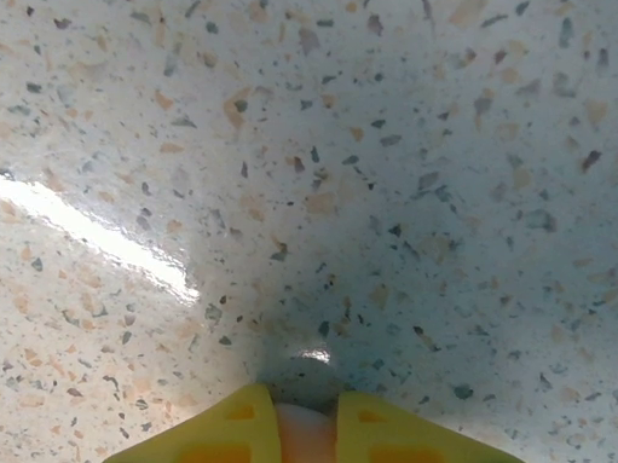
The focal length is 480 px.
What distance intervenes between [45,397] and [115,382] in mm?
16

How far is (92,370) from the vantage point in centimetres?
9.3

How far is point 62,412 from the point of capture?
96mm

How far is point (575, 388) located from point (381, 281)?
4.5 cm

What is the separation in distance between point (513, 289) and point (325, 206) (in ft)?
0.12

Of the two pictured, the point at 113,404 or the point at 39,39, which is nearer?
the point at 39,39

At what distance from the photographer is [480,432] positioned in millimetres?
96

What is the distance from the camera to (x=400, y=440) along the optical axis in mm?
71

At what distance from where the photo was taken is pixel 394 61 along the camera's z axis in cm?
7.2

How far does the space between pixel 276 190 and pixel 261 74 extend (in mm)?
18

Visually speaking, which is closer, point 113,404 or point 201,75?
point 201,75

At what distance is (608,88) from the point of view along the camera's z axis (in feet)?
0.24

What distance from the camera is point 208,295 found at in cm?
8.6

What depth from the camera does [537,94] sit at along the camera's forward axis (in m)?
0.07

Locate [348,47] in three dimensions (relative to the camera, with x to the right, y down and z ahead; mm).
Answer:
(6, -27, 71)

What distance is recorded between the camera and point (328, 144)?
3.00 inches

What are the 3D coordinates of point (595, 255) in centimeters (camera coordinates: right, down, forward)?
(5.0, 0.4, 8.2)

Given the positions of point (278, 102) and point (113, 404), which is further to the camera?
point (113, 404)

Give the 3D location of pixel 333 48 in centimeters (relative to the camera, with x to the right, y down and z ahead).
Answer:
(0.4, -2.7, 7.1)

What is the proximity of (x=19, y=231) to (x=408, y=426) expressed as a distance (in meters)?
0.07
